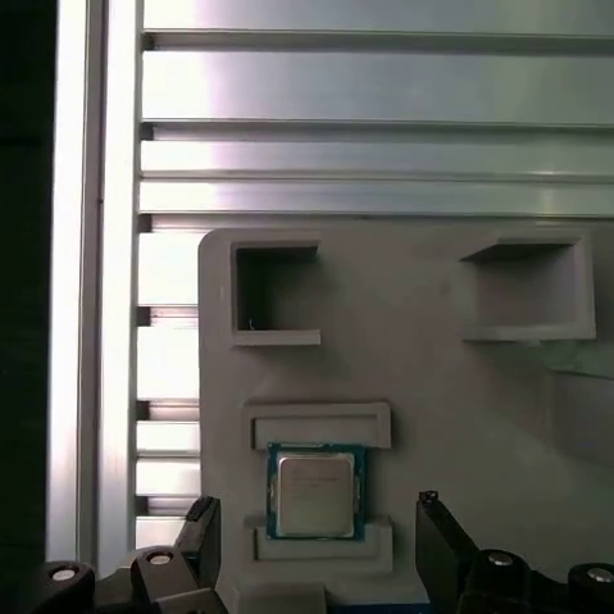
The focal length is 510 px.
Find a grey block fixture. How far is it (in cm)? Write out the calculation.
Pixel: (527, 292)
Opposite edges: (466, 287), (591, 282)
Size in the image = √((591 − 466)² + (287 − 282)²) = 125 px
Real size ≈ 4.9 cm
Depth = focal length × real size ÷ size in the image = 510 × 4.9 ÷ 125 = 20.0 cm
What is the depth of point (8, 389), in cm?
105.7
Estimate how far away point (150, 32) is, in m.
0.220
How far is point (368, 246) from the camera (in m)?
0.211
